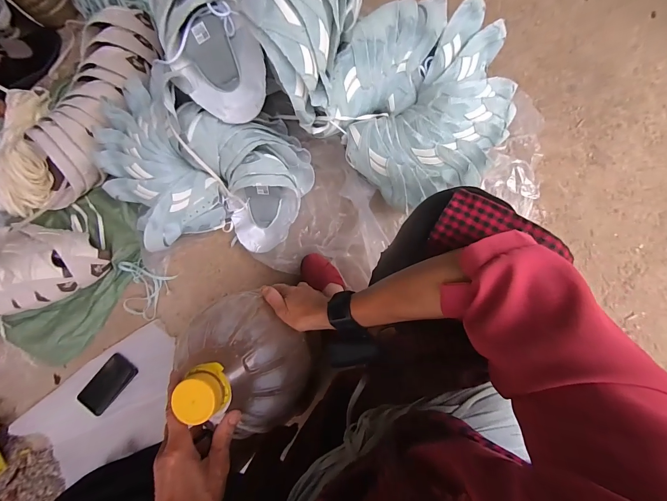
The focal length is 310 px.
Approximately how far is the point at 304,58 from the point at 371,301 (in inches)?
15.65

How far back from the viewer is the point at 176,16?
0.51 metres

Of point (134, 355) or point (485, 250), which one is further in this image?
point (134, 355)

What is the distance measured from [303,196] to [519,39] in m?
0.63

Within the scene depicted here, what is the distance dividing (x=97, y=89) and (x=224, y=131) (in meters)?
0.30

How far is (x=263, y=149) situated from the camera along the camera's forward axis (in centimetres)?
66.0

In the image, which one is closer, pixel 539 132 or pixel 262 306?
pixel 262 306

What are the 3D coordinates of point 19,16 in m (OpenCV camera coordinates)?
(-0.798, -0.592, 0.779)

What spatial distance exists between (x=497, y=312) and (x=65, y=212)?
96.2 cm

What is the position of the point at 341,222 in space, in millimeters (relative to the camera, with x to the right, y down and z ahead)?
(18, -66, 721)

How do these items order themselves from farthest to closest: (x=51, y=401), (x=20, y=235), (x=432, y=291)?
1. (x=51, y=401)
2. (x=20, y=235)
3. (x=432, y=291)

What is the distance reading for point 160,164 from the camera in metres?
0.61

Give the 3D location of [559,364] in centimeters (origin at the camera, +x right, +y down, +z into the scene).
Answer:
(13.2, 6.7, 17.9)

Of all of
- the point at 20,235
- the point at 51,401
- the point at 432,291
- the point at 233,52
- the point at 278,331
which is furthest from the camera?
the point at 51,401

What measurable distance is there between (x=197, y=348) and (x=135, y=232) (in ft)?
1.53

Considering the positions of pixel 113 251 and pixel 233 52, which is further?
pixel 113 251

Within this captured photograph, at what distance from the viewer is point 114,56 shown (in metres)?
0.66

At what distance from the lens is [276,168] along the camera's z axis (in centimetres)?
66.1

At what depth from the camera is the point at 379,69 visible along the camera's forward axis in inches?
23.86

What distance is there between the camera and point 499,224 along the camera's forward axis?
0.31m

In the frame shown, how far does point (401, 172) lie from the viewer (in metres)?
0.60

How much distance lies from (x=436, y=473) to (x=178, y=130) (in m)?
0.65

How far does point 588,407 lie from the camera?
15.9cm
